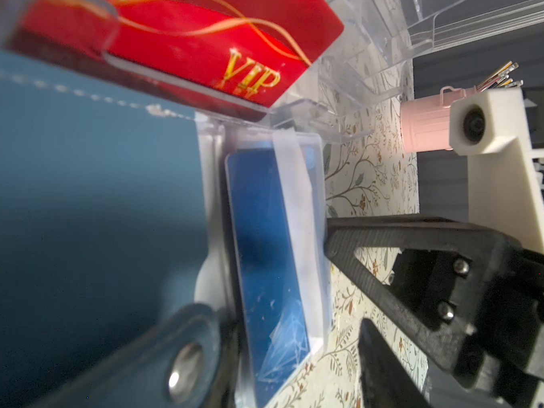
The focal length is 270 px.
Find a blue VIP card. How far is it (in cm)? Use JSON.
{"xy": [275, 323], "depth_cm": 10.5}
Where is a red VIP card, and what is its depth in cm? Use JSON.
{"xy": [216, 13], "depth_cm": 7.5}
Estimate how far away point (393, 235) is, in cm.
13.5
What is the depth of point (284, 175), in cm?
10.8
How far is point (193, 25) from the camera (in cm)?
7.3
